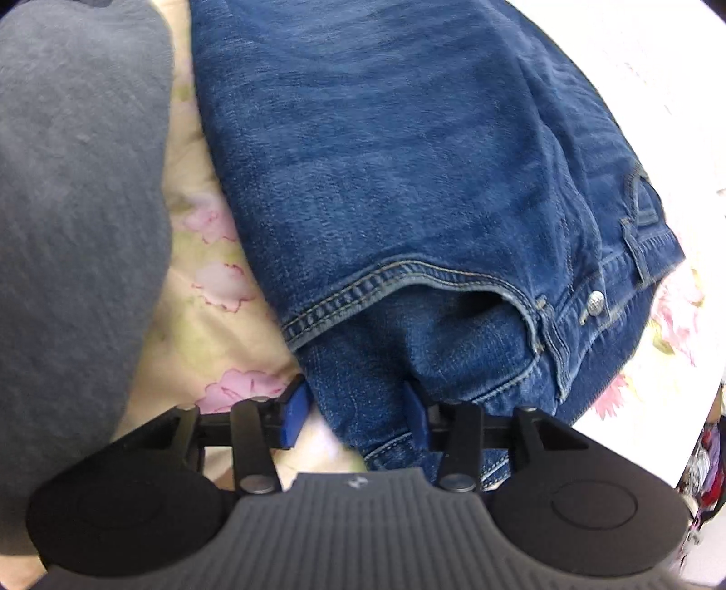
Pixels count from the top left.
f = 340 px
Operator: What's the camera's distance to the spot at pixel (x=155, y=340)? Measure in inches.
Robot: 4.6 inches
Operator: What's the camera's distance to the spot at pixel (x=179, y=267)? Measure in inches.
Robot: 5.0 inches
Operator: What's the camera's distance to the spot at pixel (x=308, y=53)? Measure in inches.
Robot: 6.0 inches
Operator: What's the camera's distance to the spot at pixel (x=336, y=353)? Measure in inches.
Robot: 5.0 inches
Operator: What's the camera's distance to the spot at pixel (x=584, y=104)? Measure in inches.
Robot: 9.7 inches
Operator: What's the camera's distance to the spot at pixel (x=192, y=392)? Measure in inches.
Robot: 4.7 inches
